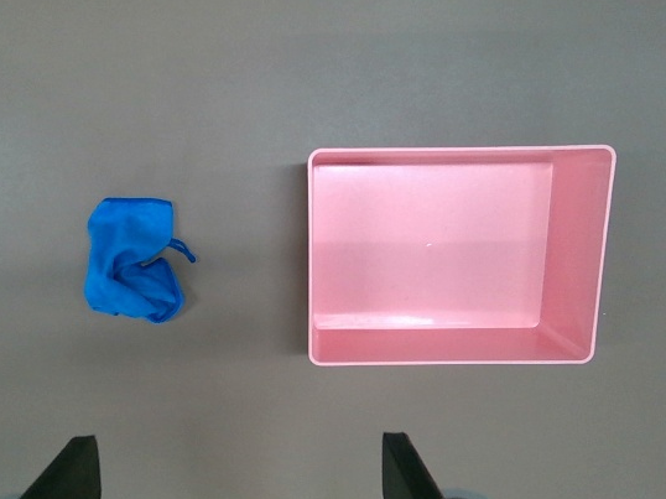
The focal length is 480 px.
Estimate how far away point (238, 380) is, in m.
0.651
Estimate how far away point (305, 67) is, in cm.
57.3
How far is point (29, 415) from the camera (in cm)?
67.2
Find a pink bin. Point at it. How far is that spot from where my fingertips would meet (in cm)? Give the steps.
Where the fingertips would meet: at (241, 442), depth: about 16.4 cm
Pink bin: at (452, 254), depth: about 61.1 cm
Ahead = object depth - fingertip depth = 61.1 - 16.4 = 44.7 cm
Right of the fingertips: about 24.0 cm
Down from the fingertips: about -7.7 cm
Distance = sqrt(ahead^2 + right^2 + down^2) = sqrt(44.7^2 + 24.0^2 + (-7.7)^2) = 51.3 cm
